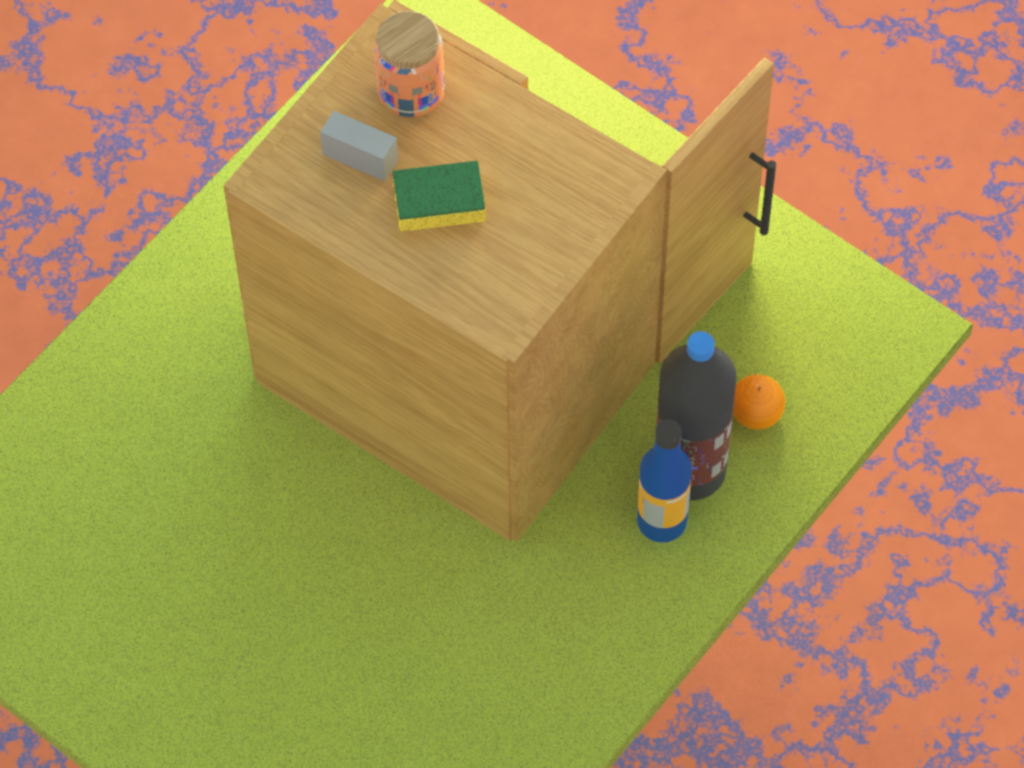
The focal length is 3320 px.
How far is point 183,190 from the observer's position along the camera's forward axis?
16.846 feet

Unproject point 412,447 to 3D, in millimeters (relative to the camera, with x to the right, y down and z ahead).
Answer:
(-117, 75, 3915)

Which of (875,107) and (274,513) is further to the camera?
(875,107)

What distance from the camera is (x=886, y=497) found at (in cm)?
487.5

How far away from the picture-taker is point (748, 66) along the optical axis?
5235 mm

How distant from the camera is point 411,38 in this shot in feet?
11.901

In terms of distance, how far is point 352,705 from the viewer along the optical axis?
385.8 cm

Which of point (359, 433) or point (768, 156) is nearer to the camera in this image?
point (359, 433)

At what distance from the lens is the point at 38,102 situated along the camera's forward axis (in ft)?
17.105

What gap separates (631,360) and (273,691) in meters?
0.581

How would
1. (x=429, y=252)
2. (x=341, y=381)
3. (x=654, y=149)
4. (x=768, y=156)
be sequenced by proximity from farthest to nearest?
1. (x=768, y=156)
2. (x=654, y=149)
3. (x=341, y=381)
4. (x=429, y=252)

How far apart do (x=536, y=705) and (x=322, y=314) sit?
0.521 metres

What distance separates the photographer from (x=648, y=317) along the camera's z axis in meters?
3.933

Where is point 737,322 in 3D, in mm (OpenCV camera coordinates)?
(279, -76, 4095)

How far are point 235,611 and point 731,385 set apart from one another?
0.649 m

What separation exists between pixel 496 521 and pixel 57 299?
1.331m

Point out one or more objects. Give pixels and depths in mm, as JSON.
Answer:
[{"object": "block", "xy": [359, 146], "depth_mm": 3638}, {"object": "sponge", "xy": [439, 195], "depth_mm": 3625}]

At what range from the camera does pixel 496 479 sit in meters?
3.834
